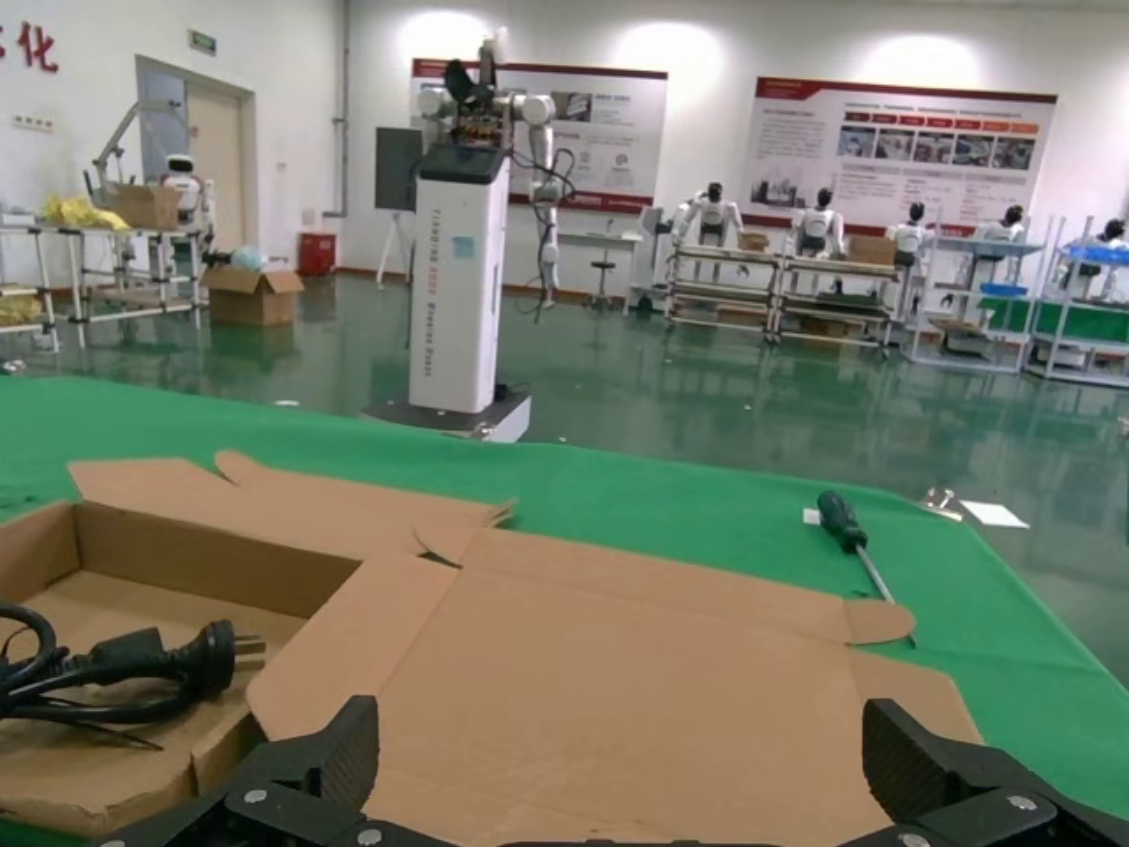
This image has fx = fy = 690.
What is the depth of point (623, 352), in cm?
515.2
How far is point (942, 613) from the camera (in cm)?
53.6
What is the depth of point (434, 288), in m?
2.511
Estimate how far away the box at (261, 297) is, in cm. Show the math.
Actual size ~ 60.8 cm
Edges: (211, 294), (295, 299)
Size in the image = sqrt((295 - 211)**2 + (299 - 294)**2) = 84 px
Distance from the camera = focal length * actual size / size in the image = 690 * 60.8 / 84 = 499.4 cm
